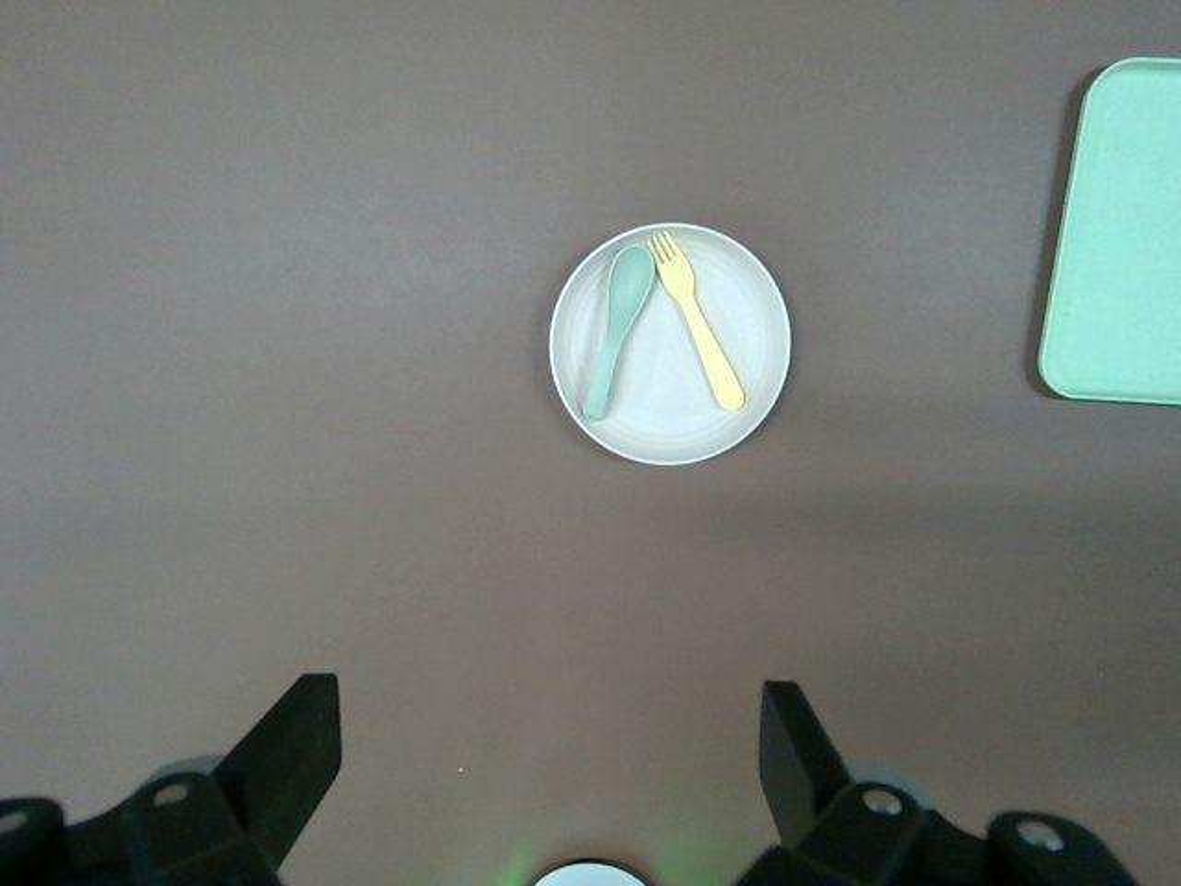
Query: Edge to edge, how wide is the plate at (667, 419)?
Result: 20.1 cm
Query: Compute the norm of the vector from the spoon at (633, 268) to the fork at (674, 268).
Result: 3.5 cm
